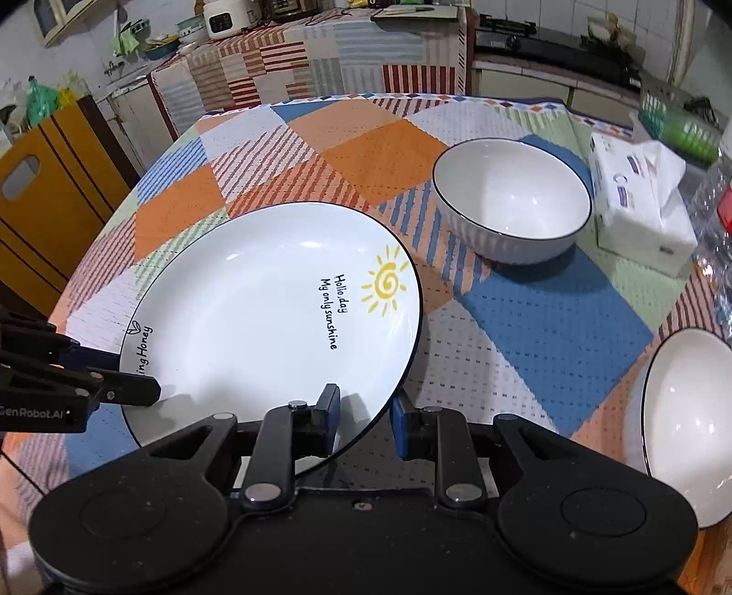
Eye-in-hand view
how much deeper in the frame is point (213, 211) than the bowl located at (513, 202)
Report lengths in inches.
Around 3.2 in
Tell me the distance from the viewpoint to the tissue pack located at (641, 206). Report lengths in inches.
Around 7.9 in
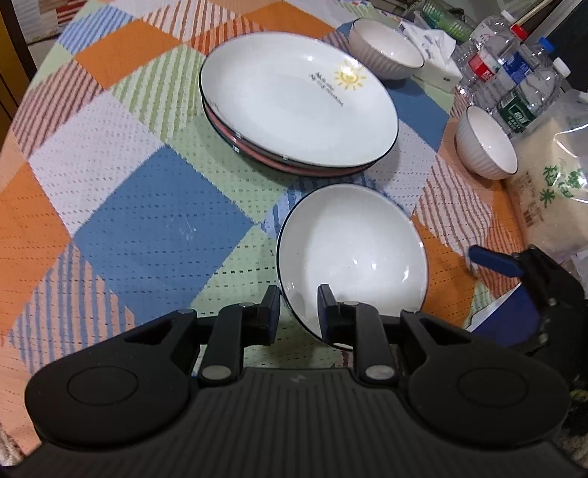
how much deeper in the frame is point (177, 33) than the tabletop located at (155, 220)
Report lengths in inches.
Around 3.0 in
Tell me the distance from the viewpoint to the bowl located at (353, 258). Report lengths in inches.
Around 8.2 in
